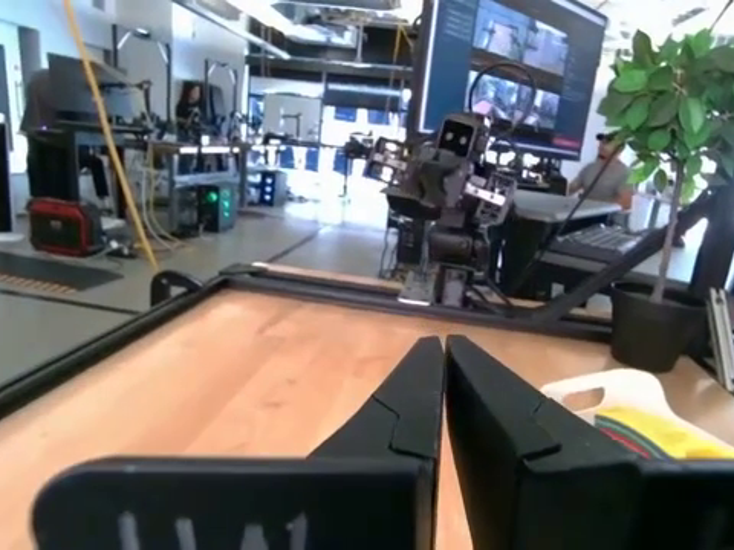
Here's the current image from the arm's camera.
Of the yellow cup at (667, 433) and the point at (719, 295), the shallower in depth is the yellow cup at (667, 433).
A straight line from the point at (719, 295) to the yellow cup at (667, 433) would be 16 inches long.
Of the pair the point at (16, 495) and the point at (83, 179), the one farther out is the point at (83, 179).
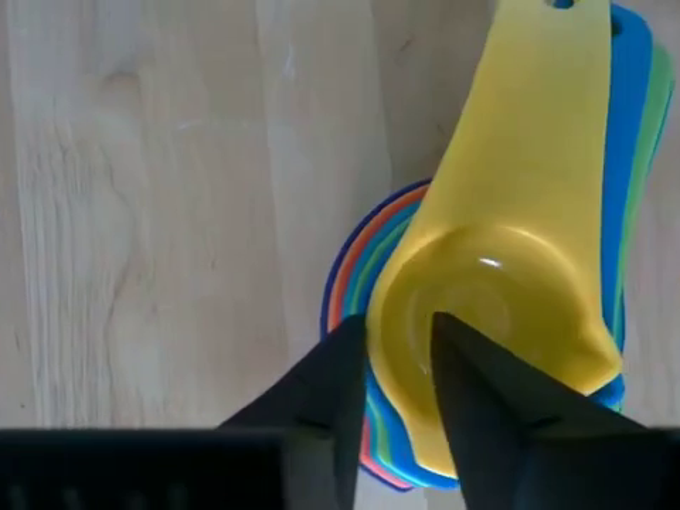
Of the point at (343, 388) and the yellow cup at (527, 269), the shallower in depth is the point at (343, 388).
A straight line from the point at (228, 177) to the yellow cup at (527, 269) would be 5 inches long.
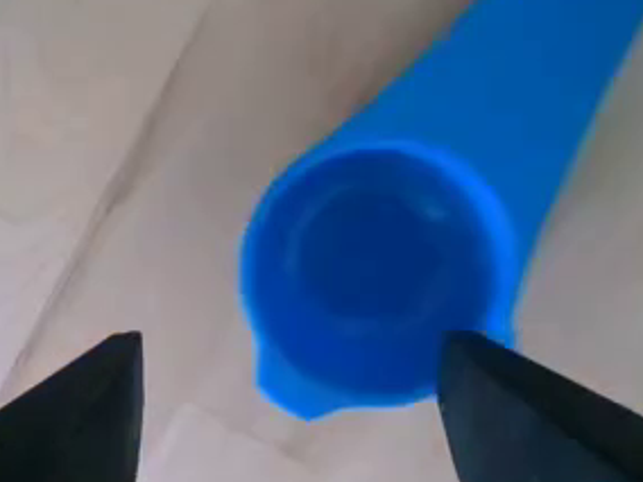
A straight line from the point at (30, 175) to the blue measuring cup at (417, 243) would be 4 inches long.
